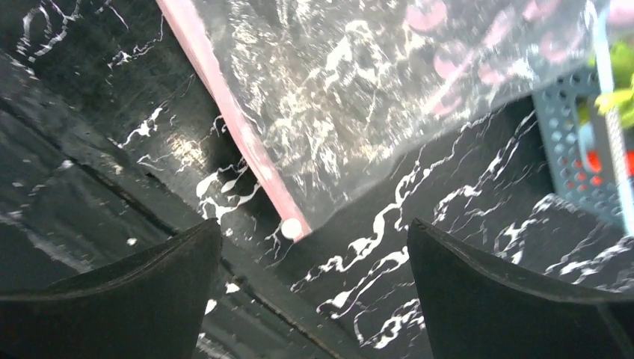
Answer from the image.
Query: Nearer to camera: the spot at pixel (90,263), or the spot at pixel (63,43)?
Result: the spot at pixel (63,43)
Query: Identify whichever of the spot at pixel (136,242) and the zipper located at (232,112) lies farther from the camera.
Result: the spot at pixel (136,242)
Query: Is the spot at pixel (330,211) in front of the spot at pixel (504,84), as seen from the camera?
Result: no
